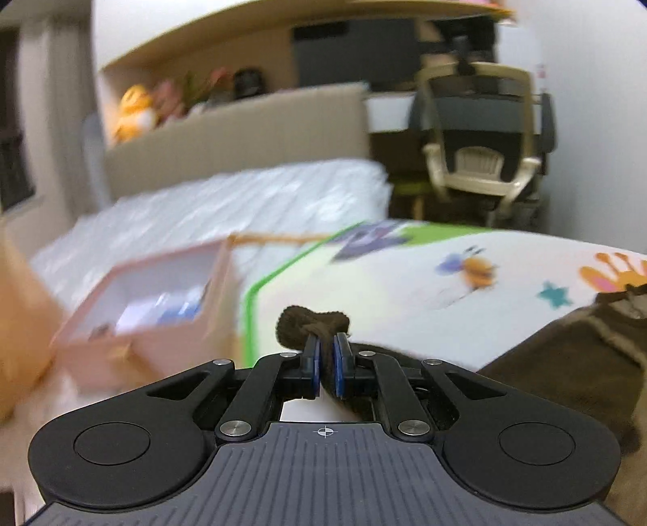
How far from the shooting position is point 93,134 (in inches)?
58.98

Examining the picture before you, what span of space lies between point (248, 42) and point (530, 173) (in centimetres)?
160.5

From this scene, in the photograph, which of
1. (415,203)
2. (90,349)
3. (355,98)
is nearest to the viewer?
(90,349)

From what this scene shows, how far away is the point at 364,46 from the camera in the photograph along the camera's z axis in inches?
48.48

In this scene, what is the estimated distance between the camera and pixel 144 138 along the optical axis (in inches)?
47.81

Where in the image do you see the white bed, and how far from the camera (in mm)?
(210, 211), 626 mm

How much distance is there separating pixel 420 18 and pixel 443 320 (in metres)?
1.700

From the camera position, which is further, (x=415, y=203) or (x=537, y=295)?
(x=415, y=203)

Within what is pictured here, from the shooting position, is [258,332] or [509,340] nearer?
[509,340]

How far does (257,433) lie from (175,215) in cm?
72.2

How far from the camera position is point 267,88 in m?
1.496

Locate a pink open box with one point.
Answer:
(154, 300)

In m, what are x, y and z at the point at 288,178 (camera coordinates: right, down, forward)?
(-0.095, -0.244, 0.794)

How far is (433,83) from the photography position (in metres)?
0.980

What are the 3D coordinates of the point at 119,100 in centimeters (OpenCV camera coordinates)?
(-123.4, -101.4, 130.6)

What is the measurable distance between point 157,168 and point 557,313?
1569 mm

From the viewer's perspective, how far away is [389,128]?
1.164 metres

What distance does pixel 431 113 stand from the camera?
1.046 meters

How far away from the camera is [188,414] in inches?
2.44
